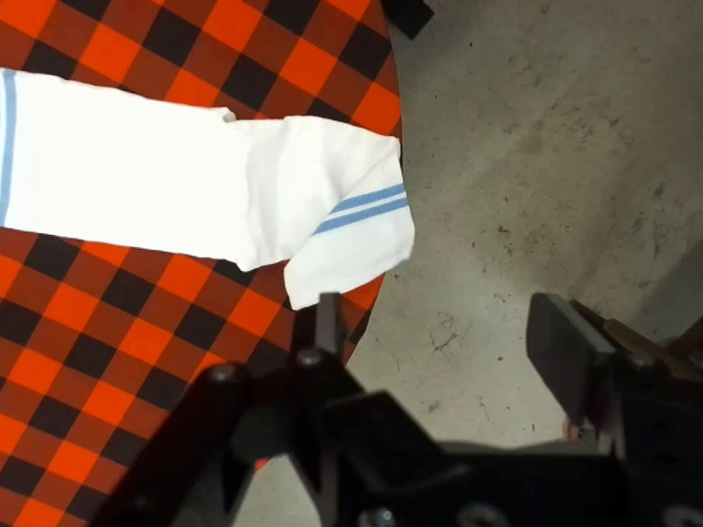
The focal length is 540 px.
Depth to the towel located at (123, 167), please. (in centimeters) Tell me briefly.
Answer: Maybe 50.6 cm.
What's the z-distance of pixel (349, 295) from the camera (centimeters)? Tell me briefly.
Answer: Maybe 56.7 cm.
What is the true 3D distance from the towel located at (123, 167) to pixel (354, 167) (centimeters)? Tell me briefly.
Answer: Approximately 22.1 cm.
